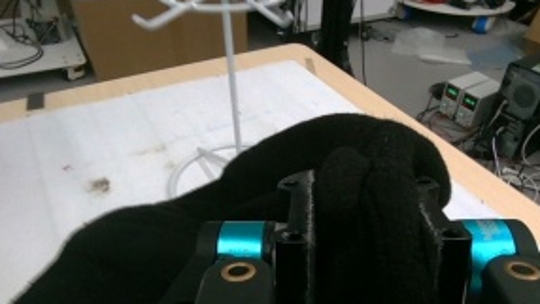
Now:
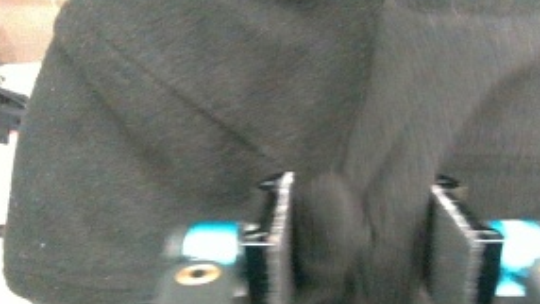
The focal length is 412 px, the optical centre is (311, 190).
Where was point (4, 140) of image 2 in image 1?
out of view
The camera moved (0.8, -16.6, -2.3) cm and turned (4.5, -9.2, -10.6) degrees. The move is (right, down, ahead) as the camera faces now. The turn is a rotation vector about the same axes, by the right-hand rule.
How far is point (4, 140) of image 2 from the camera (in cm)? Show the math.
In image 1: out of view, so can't triangulate
Depth by eye ≈ 39.1 cm
